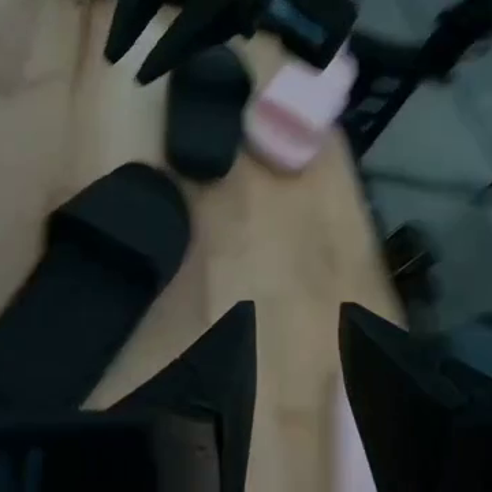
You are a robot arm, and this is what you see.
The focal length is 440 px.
As the image shows it, is the black slide seen at <116, 231> left or right of the pink slide seen at <297, 108>?
[1] left [2] right
Answer: 1
Looking from the black slide seen at <116, 231> in the image, is the pink slide seen at <297, 108> up or down?
[1] up [2] down
Answer: 1
Seen from the camera, does the pink slide seen at <297, 108> appear farther or closer than the black slide seen at <116, 231>?
[1] farther [2] closer
Answer: 1
